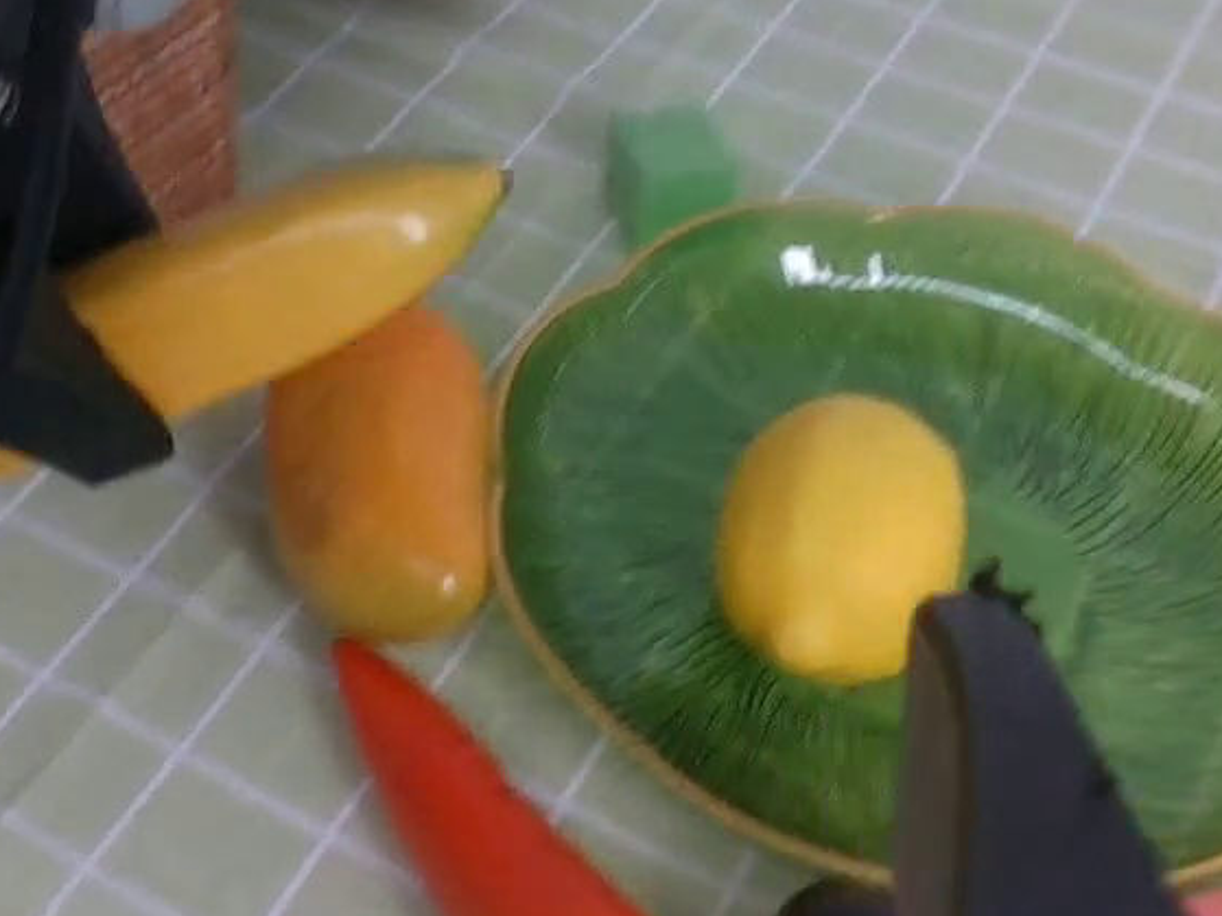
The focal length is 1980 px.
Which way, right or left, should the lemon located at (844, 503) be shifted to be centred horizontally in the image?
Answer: Left.
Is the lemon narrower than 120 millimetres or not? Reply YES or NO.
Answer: YES.
